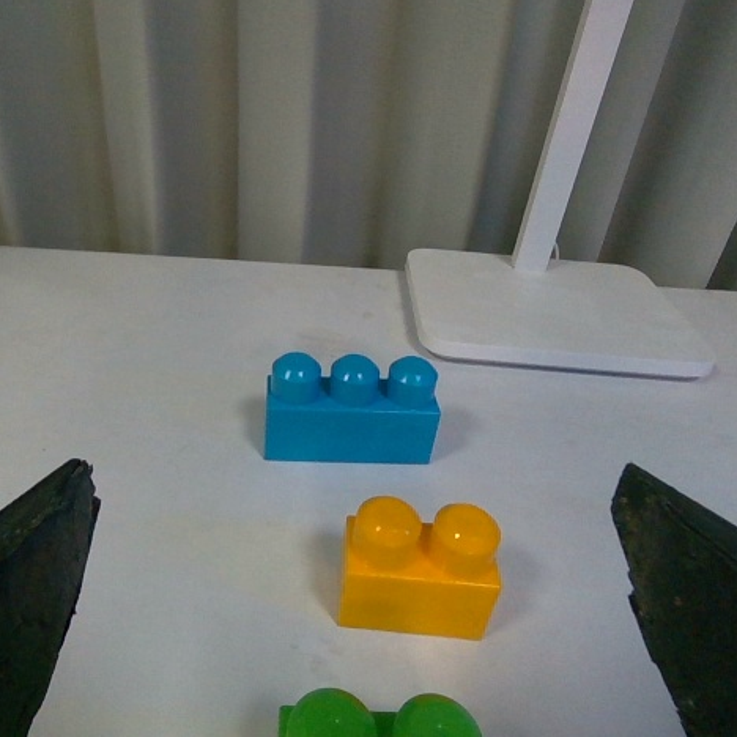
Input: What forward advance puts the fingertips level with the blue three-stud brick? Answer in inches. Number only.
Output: 8.0
